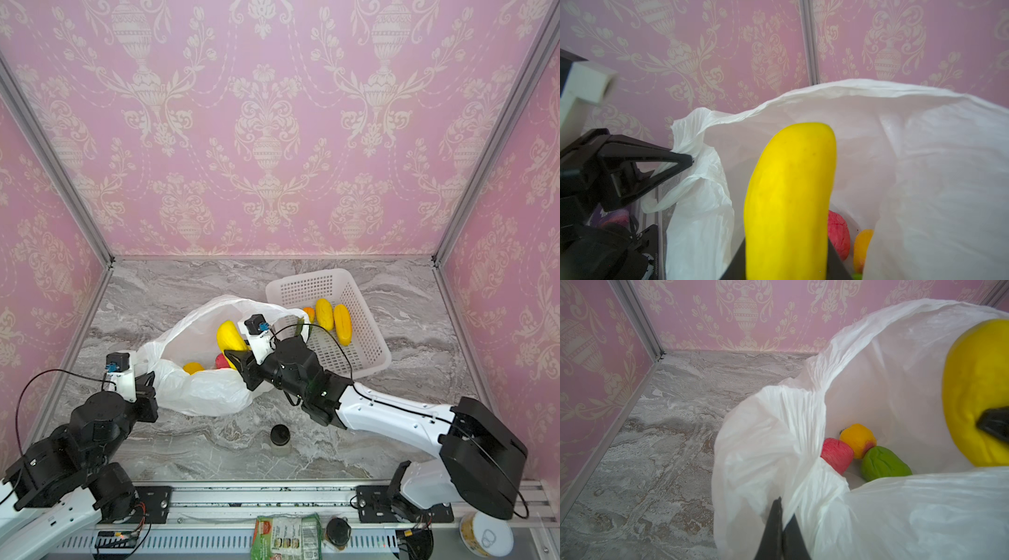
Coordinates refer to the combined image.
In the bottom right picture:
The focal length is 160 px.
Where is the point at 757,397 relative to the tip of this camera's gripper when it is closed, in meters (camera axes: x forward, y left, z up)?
(0.021, 0.017, 0.065)

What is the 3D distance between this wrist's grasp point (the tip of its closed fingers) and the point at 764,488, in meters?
0.01

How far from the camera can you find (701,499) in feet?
0.90

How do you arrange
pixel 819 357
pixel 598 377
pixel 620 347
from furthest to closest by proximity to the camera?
pixel 620 347
pixel 598 377
pixel 819 357

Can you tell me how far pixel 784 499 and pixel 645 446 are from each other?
37.3 cm

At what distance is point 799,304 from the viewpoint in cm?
52.3

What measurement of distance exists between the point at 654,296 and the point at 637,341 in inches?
5.46

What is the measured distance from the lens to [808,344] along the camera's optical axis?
627 millimetres

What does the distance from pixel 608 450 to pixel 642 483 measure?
4.48 inches

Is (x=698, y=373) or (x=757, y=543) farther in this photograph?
(x=698, y=373)

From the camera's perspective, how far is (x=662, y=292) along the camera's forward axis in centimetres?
46.3

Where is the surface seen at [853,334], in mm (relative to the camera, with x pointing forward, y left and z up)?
(141, -64, 70)

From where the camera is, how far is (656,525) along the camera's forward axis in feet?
0.81

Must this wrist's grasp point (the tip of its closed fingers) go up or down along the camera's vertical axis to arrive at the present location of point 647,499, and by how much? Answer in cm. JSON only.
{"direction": "down", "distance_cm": 8.0}

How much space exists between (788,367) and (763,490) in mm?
493

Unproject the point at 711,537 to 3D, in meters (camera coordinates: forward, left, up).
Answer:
(0.243, 0.109, -0.174)

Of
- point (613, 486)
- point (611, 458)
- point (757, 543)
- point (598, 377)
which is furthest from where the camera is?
point (598, 377)

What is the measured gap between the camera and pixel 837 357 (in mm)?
132

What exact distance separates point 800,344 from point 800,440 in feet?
1.96

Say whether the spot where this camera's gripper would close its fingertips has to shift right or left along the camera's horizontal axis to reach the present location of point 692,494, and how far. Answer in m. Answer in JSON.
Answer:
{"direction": "left", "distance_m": 0.158}

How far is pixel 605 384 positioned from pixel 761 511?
1.766 feet

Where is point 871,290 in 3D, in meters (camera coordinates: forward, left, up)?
(0.519, -0.293, 0.392)

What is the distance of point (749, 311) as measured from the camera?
0.52 m

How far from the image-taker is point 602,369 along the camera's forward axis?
38.2 centimetres

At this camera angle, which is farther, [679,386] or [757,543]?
[679,386]

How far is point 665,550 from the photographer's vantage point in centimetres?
22.9

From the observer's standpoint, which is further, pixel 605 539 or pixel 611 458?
pixel 611 458
